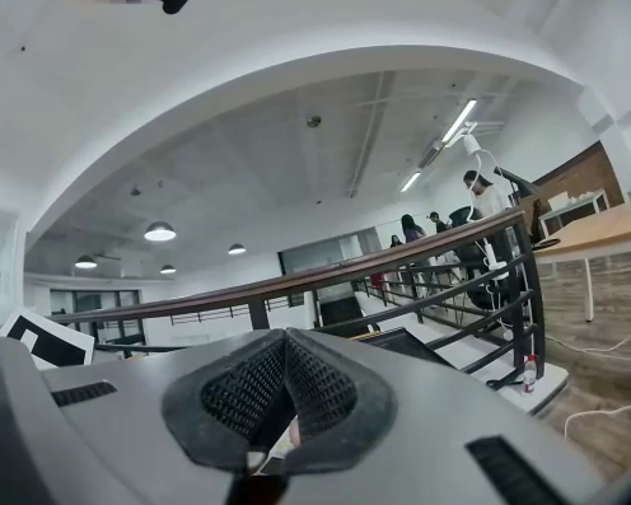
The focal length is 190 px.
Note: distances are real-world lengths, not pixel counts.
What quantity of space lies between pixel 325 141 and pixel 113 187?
4.74m

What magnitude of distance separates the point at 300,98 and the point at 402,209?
5335mm

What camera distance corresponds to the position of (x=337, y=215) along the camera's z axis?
658.1cm

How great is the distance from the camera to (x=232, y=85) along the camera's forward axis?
892 mm

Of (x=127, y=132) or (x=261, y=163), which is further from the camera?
(x=261, y=163)

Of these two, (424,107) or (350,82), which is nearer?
(350,82)

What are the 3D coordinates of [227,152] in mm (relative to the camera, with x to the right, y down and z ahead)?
(-1670, -1938, 3130)

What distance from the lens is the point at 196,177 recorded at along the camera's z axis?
11.356 feet

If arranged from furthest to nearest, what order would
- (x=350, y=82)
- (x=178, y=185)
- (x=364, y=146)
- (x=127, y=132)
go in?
1. (x=364, y=146)
2. (x=178, y=185)
3. (x=350, y=82)
4. (x=127, y=132)

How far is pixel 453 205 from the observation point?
535.3 cm

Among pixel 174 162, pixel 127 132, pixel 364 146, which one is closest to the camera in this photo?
pixel 127 132

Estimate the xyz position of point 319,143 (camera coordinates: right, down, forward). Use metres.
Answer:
(0.148, -2.296, 3.687)

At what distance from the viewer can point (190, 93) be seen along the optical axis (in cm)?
87.5

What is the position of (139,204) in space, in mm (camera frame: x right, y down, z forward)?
(-4303, -1117, 3437)

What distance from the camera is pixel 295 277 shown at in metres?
0.76

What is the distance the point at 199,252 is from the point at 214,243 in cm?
69.8

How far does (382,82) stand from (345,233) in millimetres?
4596

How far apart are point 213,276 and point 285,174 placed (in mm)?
4387

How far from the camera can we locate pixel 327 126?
3.28 m

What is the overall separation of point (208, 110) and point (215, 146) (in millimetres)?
2378

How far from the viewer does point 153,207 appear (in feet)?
12.46

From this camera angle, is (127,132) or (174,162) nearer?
(127,132)

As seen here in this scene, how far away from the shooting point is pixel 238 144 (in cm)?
305.5
